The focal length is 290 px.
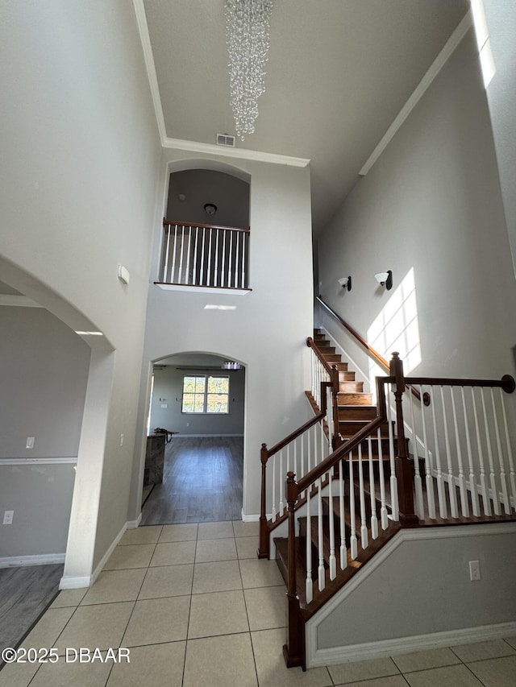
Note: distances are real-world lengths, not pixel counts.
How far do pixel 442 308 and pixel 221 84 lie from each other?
3.95 m

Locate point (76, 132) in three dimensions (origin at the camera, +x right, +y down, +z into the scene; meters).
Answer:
(-1.22, -1.42, 1.95)

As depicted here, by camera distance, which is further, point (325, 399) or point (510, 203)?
point (325, 399)

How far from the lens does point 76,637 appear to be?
1.94m

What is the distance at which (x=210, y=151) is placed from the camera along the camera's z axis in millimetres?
4707

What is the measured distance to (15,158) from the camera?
4.47 feet

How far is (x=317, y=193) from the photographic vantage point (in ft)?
19.1

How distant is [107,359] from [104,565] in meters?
1.96

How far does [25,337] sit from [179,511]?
2.98m

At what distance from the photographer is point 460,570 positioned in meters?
1.98

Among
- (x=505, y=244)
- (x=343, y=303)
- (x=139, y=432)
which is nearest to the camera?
(x=505, y=244)

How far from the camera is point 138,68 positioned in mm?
3268

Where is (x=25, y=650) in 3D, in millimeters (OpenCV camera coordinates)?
(-1485, 1961, 1843)

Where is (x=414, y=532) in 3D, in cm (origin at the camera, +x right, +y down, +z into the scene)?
(105, 127, 194)

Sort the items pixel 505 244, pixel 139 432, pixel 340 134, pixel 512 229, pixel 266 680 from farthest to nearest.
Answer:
pixel 340 134, pixel 139 432, pixel 505 244, pixel 266 680, pixel 512 229

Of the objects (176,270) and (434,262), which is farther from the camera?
(176,270)

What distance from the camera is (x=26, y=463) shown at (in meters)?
2.99

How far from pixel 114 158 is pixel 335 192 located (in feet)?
14.5

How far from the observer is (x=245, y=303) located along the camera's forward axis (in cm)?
432

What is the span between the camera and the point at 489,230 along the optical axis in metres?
2.68

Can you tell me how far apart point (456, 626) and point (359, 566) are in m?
0.86

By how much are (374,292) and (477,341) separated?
6.48 ft
